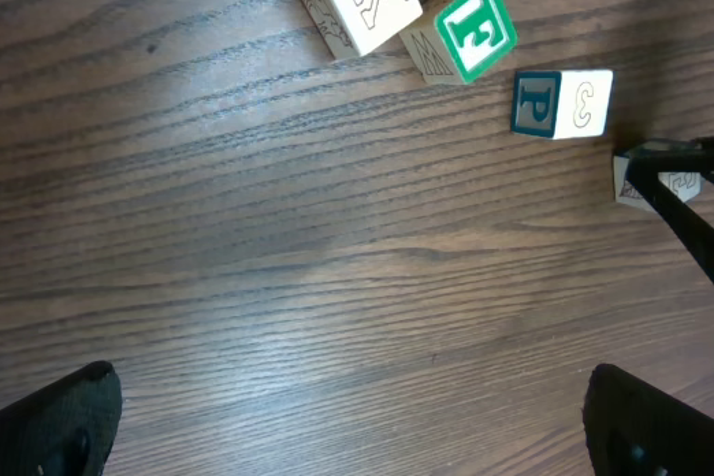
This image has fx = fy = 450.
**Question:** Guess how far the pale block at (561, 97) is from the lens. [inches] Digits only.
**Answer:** 7.6

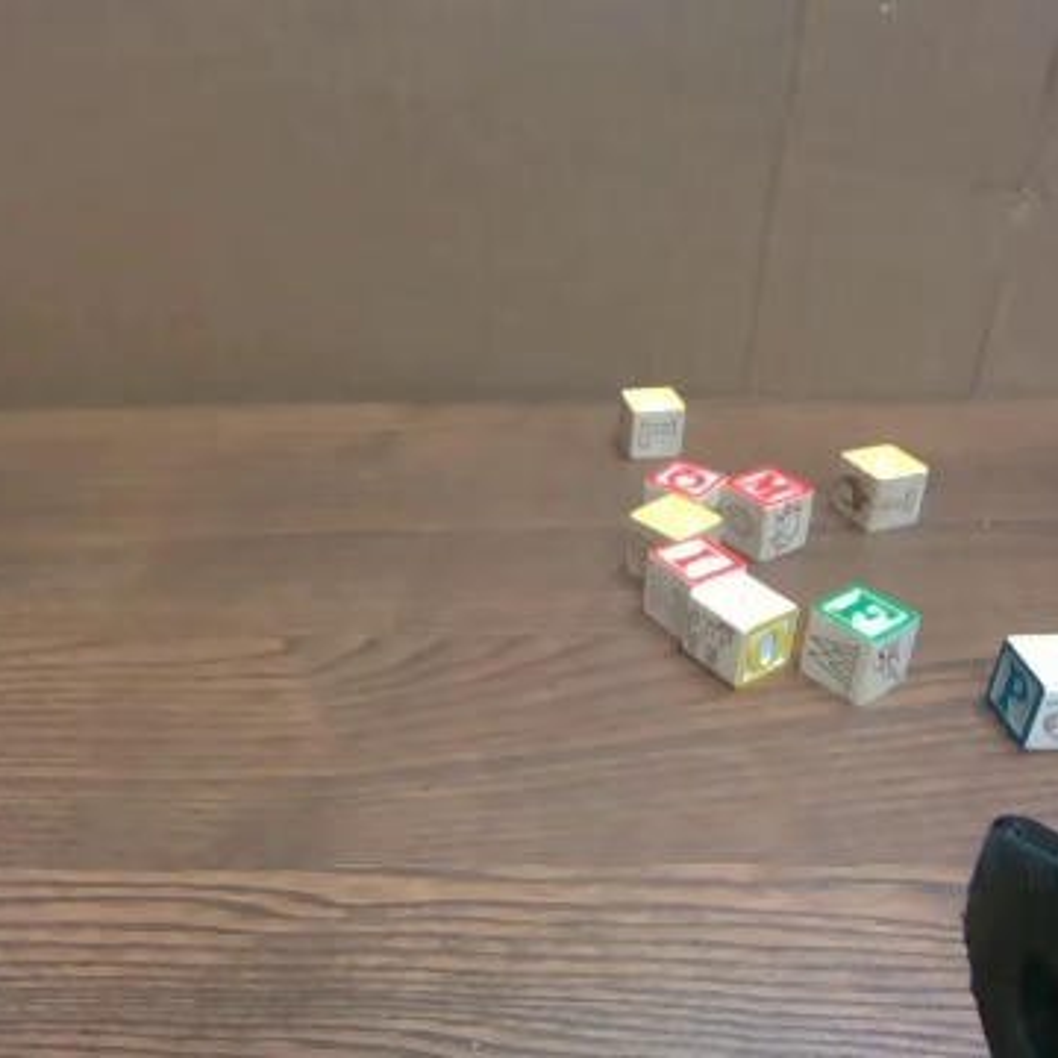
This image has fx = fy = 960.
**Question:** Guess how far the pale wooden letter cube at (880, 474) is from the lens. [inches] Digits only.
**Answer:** 17.9

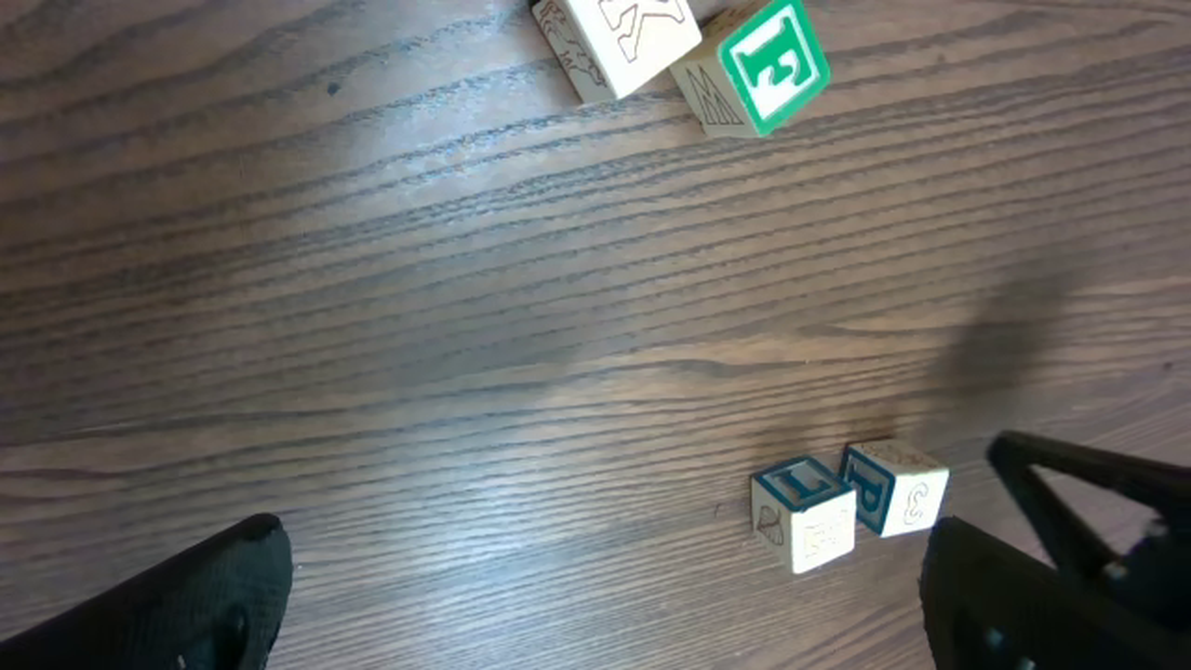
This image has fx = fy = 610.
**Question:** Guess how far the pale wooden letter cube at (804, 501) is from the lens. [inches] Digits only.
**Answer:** 9.2

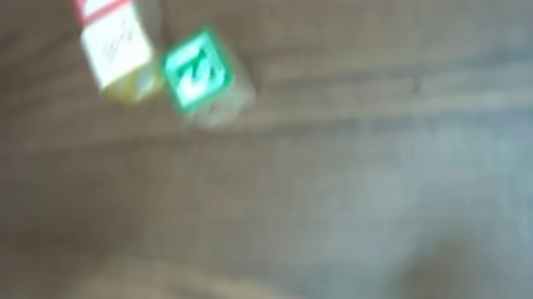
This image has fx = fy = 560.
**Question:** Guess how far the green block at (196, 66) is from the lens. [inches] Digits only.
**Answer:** 9.8

